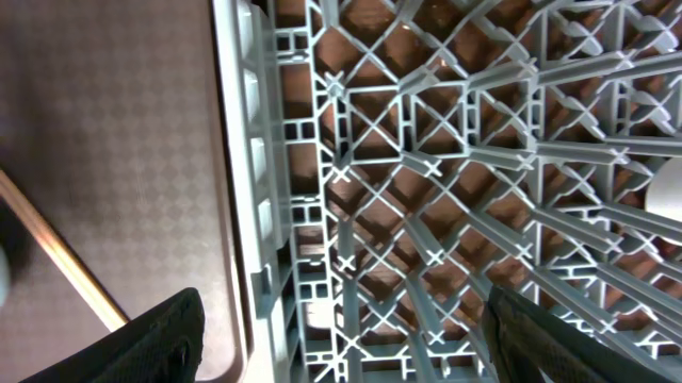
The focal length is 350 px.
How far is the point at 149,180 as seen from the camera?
291mm

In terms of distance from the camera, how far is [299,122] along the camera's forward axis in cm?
26.8

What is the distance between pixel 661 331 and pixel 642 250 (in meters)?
0.072

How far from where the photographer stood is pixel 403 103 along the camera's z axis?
267mm

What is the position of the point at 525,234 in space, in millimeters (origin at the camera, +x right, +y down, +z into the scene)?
(158, 38, 289)

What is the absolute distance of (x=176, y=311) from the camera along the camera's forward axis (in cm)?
8.5

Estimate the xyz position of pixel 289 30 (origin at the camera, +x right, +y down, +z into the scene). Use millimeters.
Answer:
(-36, -119, 256)

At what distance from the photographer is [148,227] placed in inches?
11.75

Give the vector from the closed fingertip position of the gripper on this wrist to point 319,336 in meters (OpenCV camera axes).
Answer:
(-0.017, 0.098, 0.217)

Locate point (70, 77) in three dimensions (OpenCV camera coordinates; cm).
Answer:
(-21.5, -9.1, 27.6)

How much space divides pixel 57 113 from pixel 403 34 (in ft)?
0.944

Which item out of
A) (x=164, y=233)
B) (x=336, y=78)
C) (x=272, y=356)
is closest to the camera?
(x=272, y=356)

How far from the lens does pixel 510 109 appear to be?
10.37 inches

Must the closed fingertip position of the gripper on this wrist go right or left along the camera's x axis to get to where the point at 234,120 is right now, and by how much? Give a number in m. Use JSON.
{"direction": "left", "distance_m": 0.055}

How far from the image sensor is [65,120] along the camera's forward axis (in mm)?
283

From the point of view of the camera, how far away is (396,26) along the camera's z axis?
0.263 meters

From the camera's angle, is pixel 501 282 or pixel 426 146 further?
pixel 501 282

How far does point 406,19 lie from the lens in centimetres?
25.3

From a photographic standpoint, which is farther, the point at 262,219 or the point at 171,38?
the point at 171,38

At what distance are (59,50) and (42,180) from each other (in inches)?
4.30

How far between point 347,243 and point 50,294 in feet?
0.935

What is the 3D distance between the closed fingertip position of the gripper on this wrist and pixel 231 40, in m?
0.152

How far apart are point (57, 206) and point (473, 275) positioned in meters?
0.363

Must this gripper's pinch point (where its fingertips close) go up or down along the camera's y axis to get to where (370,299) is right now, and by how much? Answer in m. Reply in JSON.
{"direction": "down", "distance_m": 0.061}

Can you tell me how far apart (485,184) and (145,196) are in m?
0.287

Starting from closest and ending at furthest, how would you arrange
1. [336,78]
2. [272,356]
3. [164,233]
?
[272,356] → [336,78] → [164,233]
